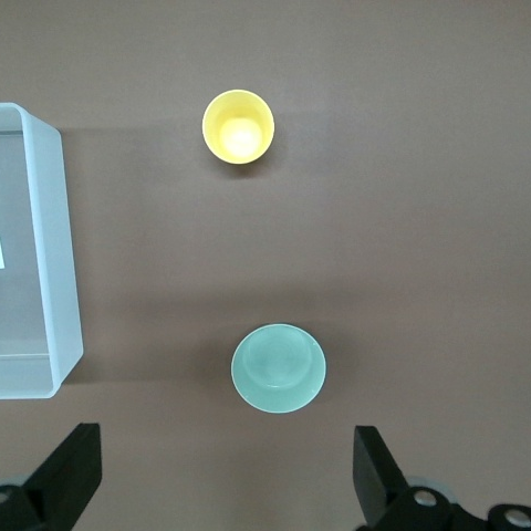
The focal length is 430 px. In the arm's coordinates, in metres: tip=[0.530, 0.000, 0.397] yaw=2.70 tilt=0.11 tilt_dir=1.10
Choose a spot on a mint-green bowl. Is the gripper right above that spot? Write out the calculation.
Mint-green bowl: pixel (279, 367)
Going straight down, the gripper lands at: (250, 256)
Offset right in the image ≈ 0.037 m
Offset up in the image ≈ -0.156 m
Image right, in the arm's axes = (cos(yaw), sin(yaw)) = (cos(2.70), sin(2.70)) = (-0.904, 0.427)
Image up, in the arm's axes = (-sin(yaw), cos(yaw)) = (-0.427, -0.904)
Move = offset right · image right + offset up · image up = 0.037 · (-0.904, 0.427) + (-0.156) · (-0.427, -0.904) = (0.033, 0.157) m
Goal = tip + move = (0.530, 0.000) + (0.033, 0.157) = (0.563, 0.157) m
Distance to move = √(0.033² + 0.157²) = 0.160 m
Lined up (within 0.02 m)? 0.160 ≥ 0.02, so no
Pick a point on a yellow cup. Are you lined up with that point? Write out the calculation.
Yellow cup: pixel (237, 124)
Going straight down, the gripper lands at: (250, 256)
Offset right in the image ≈ -0.014 m
Offset up in the image ≈ 0.167 m
Image right, in the arm's axes = (cos(yaw), sin(yaw)) = (cos(2.70), sin(2.70)) = (-0.904, 0.427)
Image up, in the arm's axes = (-sin(yaw), cos(yaw)) = (-0.427, -0.904)
Move = offset right · image right + offset up · image up = -0.014 · (-0.904, 0.427) + 0.167 · (-0.427, -0.904) = (-0.059, -0.157) m
Goal = tip + move = (0.530, 0.000) + (-0.059, -0.157) = (0.471, -0.157) m
Distance to move = √((-0.059)² + (-0.157)²) = 0.168 m
Lined up (within 0.02 m)? 0.168 ≥ 0.02, so no
